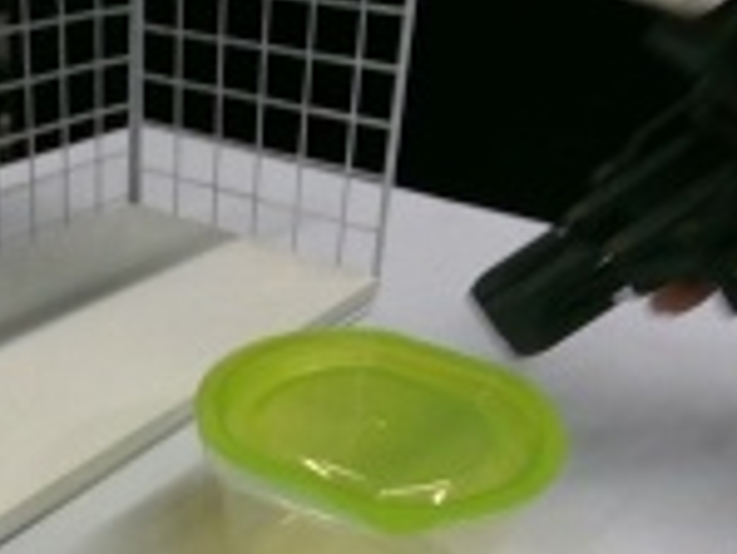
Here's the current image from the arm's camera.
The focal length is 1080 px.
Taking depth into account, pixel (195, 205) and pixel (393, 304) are 16.1 centimetres apart.
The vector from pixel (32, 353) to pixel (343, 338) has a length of 14.0 centimetres.
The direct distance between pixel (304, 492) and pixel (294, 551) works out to 2.7 centimetres.
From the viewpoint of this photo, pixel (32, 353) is 41.9 centimetres away.
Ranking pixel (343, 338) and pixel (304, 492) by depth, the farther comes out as pixel (343, 338).
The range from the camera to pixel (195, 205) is 64.0 centimetres.
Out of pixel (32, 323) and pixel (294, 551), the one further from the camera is pixel (32, 323).
